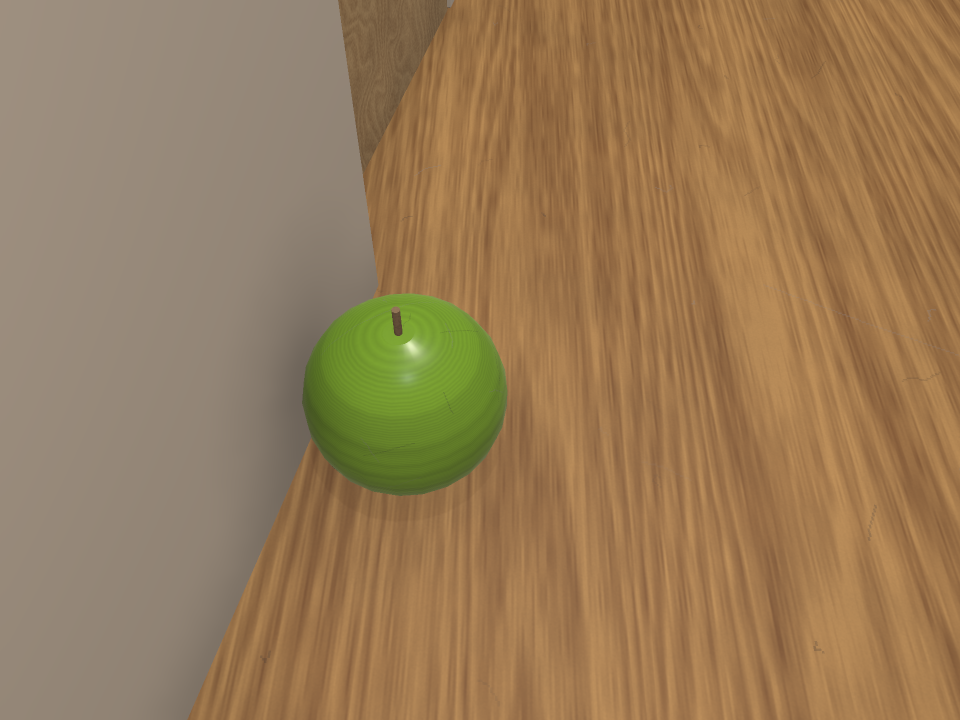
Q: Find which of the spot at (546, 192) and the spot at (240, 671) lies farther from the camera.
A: spot at (546, 192)
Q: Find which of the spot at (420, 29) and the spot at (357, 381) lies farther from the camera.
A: spot at (420, 29)
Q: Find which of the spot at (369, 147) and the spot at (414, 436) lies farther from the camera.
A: spot at (369, 147)
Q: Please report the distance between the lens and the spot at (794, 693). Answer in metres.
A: 0.242
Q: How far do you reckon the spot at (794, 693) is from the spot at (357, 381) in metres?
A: 0.154
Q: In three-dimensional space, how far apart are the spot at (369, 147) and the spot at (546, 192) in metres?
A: 0.081
